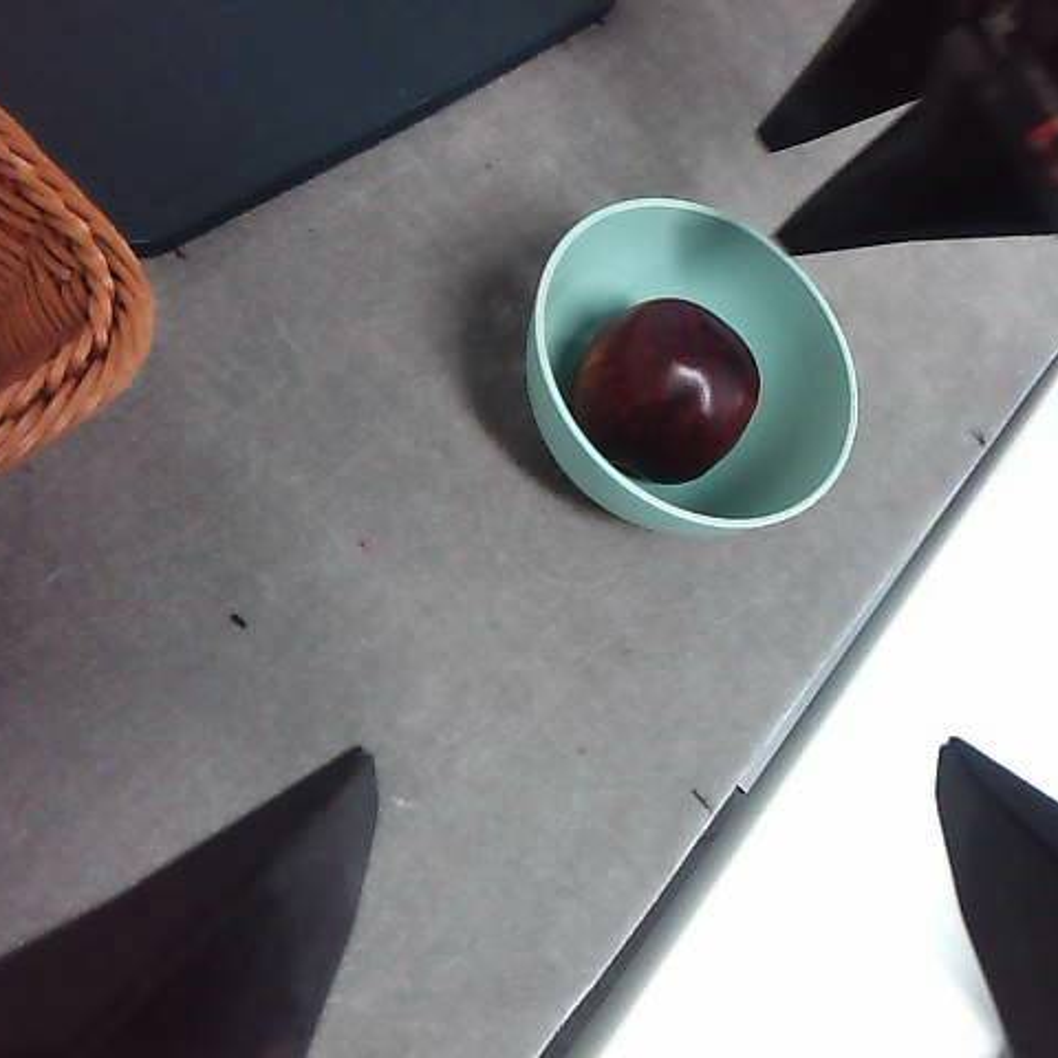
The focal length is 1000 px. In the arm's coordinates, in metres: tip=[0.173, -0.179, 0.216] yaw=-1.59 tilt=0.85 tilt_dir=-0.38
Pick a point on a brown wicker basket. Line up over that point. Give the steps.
Brown wicker basket: at (42, 287)
Spot straight below the gripper: (413, 897)
Error right in the picture ~ -0.116 m
Error up in the picture ~ 0.139 m
Picture right, in the arm's axes = (cos(yaw), sin(yaw)) = (cos(-1.59), sin(-1.59)) = (-0.019, -1.000)
Picture up, in the arm's axes = (-sin(yaw), cos(yaw)) = (1.000, -0.019)
Move = error right * picture right + error up * picture up = -0.116 * (-0.019, -1.000) + 0.139 * (1.000, -0.019) = (0.141, 0.113) m
Target = tip + move = (0.173, -0.179) + (0.141, 0.113) = (0.314, -0.066) m
Distance to move = sqrt(0.141**2 + 0.113**2) = 0.181 m
Already lined up (within 0.02 m)? 0.181 >= 0.02, so no
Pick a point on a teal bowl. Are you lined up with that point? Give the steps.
Teal bowl: at (635, 252)
Spot straight below the gripper: (413, 897)
Error right in the picture ~ 0.052 m
Error up in the picture ~ 0.217 m
Picture right, in the arm's axes = (cos(yaw), sin(yaw)) = (cos(-1.59), sin(-1.59)) = (-0.019, -1.000)
Picture up, in the arm's axes = (-sin(yaw), cos(yaw)) = (1.000, -0.019)
Move = error right * picture right + error up * picture up = 0.052 * (-0.019, -1.000) + 0.217 * (1.000, -0.019) = (0.216, -0.056) m
Target = tip + move = (0.173, -0.179) + (0.216, -0.056) = (0.389, -0.235) m
Distance to move = sqrt(0.216**2 + (-0.056)**2) = 0.223 m
Lined up (within 0.02 m)? 0.223 >= 0.02, so no
